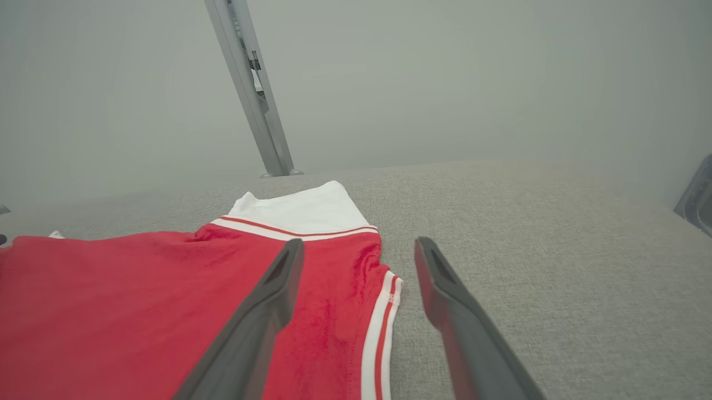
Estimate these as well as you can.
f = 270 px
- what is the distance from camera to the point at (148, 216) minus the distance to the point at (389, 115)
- Estimated -26.5 cm.
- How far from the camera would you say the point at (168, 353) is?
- The point at (168, 353) sits about 17.2 cm away.
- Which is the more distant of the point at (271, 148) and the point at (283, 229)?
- My answer is the point at (271, 148).
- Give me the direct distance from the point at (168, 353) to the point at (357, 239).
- Roughly 15.2 cm.
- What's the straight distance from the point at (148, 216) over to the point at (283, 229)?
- Around 19.6 cm.
